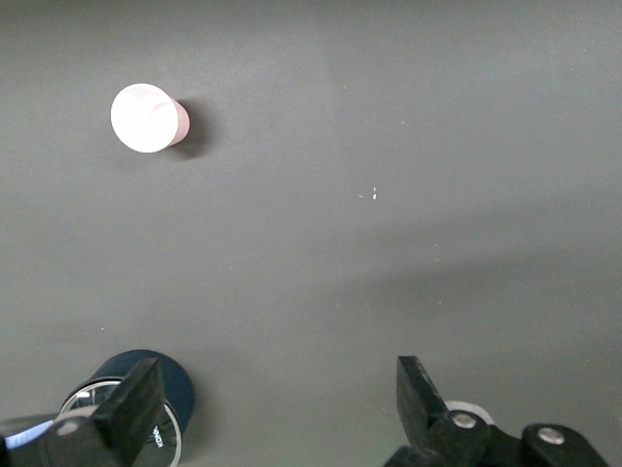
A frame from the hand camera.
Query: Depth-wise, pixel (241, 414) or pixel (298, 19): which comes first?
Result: That's pixel (298, 19).
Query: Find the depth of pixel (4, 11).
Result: I'd estimate 0.502 m.
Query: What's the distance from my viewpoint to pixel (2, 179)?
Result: Close to 0.547 m.
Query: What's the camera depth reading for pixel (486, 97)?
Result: It's 0.518 m away.
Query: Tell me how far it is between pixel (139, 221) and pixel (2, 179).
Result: About 0.196 m, straight-line.
